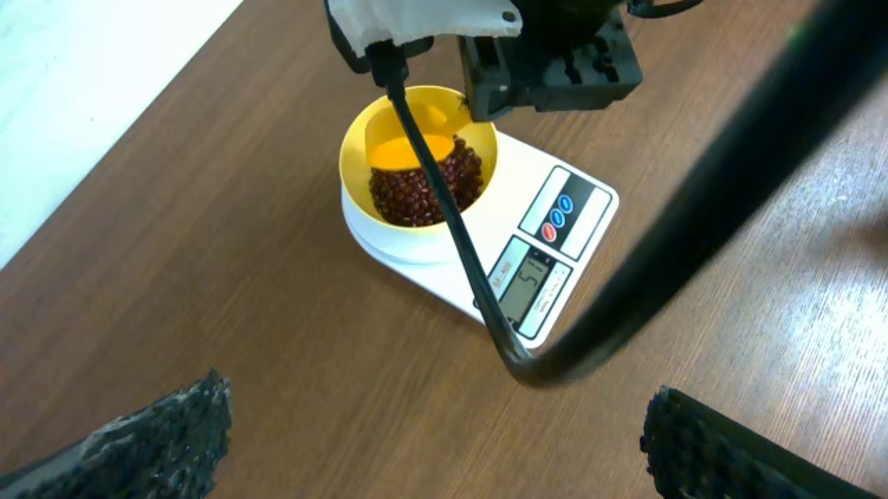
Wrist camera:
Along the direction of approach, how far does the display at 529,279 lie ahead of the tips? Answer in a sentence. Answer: Projected onto the approach axis, the distance from the fingertips to the display at 529,279 comes to 24.4 cm.
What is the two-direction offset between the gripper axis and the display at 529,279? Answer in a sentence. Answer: The alignment correction needed for the display at 529,279 in the end effector's frame is 6.8 cm right and 10.8 cm down.
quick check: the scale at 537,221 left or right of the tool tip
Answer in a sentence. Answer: The scale is positioned to the gripper's right.
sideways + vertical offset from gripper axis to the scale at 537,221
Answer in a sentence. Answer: In the gripper frame, pointing the fingers straight at the scale at 537,221 calls for a shift of 7.6 cm right and 6.9 cm down.
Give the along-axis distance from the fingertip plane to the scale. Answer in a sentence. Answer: The axial distance from the jaws to the scale is 27.3 cm.
